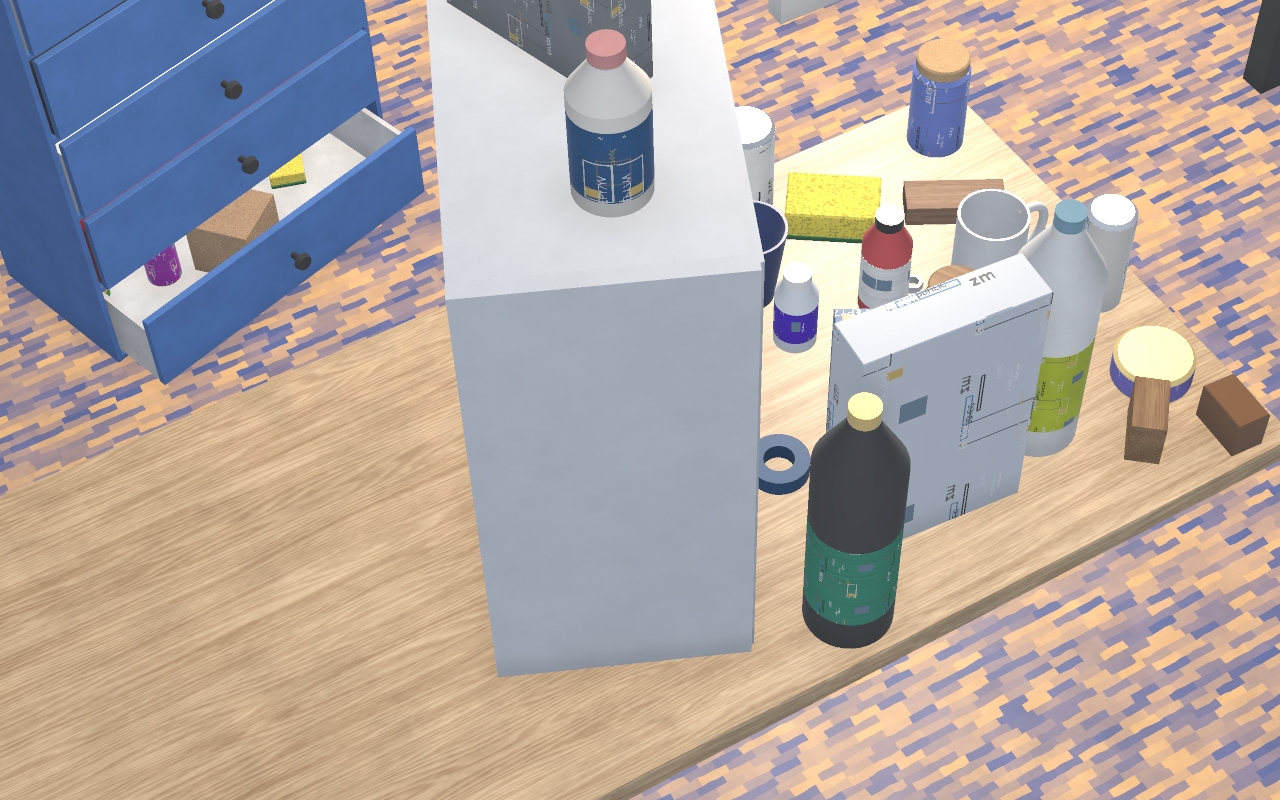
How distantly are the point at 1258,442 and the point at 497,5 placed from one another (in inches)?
36.31

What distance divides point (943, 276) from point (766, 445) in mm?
249

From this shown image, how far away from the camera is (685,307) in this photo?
5.566 ft

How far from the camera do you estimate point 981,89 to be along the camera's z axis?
3.62 meters

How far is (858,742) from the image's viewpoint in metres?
2.85

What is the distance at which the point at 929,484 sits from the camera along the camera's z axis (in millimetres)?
2109

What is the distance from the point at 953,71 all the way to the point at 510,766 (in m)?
0.92

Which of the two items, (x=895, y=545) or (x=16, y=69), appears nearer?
(x=895, y=545)

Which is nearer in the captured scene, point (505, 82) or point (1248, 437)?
point (505, 82)

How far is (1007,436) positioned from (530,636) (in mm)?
497

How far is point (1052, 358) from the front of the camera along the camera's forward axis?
2.10m

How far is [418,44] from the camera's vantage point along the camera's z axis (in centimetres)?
372.9

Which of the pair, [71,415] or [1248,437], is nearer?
[1248,437]

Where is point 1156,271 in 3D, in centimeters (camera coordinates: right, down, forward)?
(79.0, -19.7, 335.8)

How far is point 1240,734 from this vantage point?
284.3 cm

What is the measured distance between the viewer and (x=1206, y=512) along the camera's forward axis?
3068mm

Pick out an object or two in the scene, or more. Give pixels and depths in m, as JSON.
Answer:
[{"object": "box", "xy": [951, 383], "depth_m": 1.999}]

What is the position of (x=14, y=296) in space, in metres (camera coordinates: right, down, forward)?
(-0.964, -0.160, 3.384)
